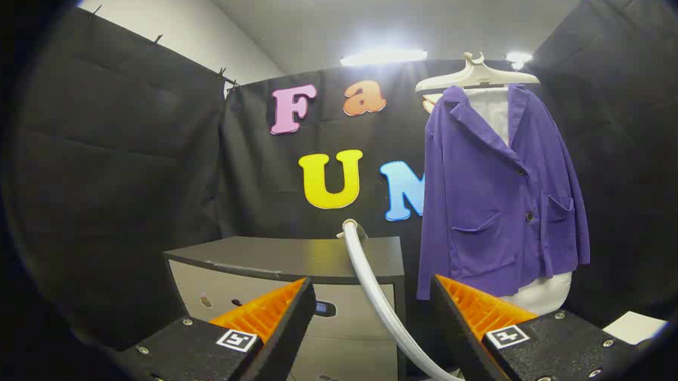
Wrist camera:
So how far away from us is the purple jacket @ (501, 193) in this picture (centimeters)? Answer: 46.3 cm
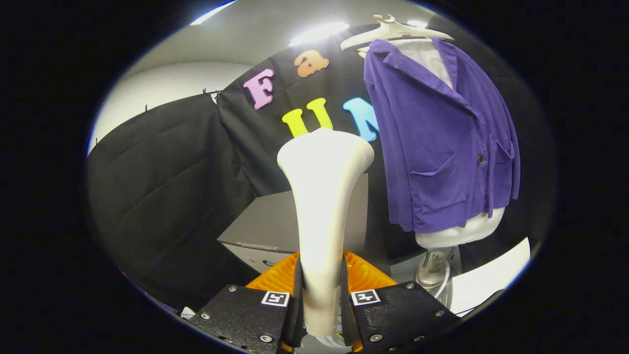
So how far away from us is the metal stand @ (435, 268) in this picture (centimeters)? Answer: 72.9 cm
